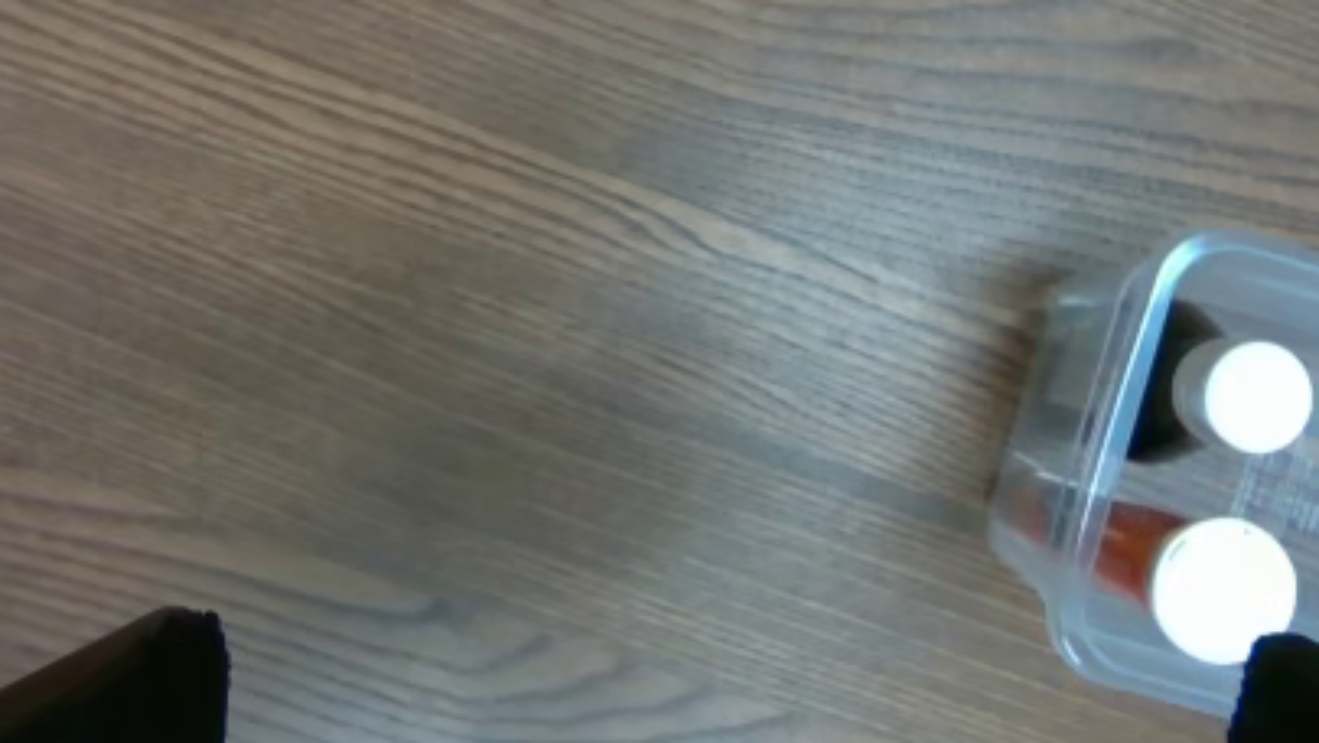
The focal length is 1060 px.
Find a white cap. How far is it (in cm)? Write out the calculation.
Pixel: (1226, 571)
Edges: (1222, 519), (1222, 663)
Size in pixels = 663 - 519 = 144 px
Actual size ≈ 3.6 cm
Distance from the camera = focal length * actual size / size in pixels = 1060 * 3.6 / 144 = 26.5 cm
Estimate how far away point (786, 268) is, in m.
0.381
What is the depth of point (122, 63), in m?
0.362
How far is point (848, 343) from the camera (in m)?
0.384
